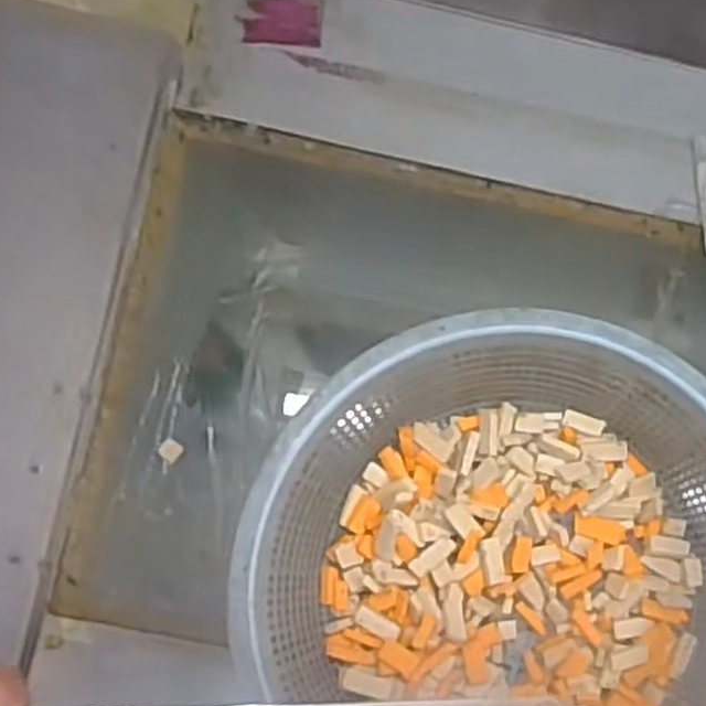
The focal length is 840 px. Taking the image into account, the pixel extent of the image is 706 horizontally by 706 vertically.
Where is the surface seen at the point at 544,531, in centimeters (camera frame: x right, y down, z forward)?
(10.5, 9.7, 43.8)

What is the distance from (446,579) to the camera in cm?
43.4

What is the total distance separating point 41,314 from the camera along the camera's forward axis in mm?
495

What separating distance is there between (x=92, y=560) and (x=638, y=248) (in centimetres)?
35.5

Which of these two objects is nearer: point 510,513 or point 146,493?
point 510,513

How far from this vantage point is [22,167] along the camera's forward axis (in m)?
0.52

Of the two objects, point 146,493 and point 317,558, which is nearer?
point 317,558

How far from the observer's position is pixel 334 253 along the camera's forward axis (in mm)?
509

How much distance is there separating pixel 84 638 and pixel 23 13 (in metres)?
0.34

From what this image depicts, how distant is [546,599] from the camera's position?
16.84 inches

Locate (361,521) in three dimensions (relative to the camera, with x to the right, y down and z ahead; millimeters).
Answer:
(6, 92, 448)

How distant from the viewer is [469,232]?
1.653 feet

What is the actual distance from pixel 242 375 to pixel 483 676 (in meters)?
0.22

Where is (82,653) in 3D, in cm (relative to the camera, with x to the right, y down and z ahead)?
(-14.4, 16.7, 47.4)

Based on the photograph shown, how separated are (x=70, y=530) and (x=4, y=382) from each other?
0.276 feet

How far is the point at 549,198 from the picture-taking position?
19.72 inches

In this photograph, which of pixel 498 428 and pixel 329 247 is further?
pixel 329 247

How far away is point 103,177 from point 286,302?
0.383 ft

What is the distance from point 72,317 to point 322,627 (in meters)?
0.21

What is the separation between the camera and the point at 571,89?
1.691 ft

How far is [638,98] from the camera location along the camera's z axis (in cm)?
50.6
